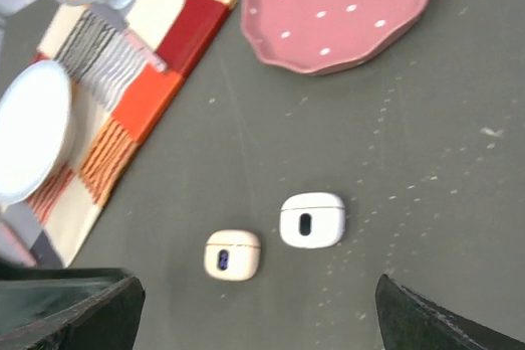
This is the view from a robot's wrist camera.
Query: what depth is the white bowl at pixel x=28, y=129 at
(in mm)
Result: 573 mm
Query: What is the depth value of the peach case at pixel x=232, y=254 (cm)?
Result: 34.4 cm
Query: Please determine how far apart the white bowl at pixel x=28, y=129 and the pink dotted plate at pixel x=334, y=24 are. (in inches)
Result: 18.5 in
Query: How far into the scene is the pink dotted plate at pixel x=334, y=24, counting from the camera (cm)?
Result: 35.5 cm
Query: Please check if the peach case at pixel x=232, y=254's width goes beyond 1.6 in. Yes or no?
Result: Yes
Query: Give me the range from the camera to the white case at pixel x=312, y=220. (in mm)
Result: 312 mm
